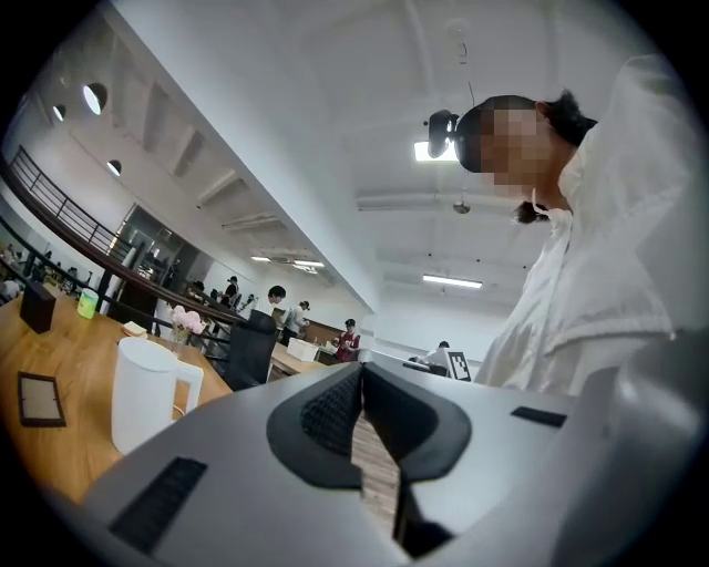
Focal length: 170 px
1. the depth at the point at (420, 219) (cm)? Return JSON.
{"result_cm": 278.9}
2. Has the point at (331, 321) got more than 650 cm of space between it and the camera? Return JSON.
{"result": false}
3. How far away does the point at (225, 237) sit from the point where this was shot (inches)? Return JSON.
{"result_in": 211.1}
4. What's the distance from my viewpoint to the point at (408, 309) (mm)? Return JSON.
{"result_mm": 4471}
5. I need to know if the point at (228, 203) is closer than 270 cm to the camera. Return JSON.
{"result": false}
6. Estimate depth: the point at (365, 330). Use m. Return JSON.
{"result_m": 4.703}
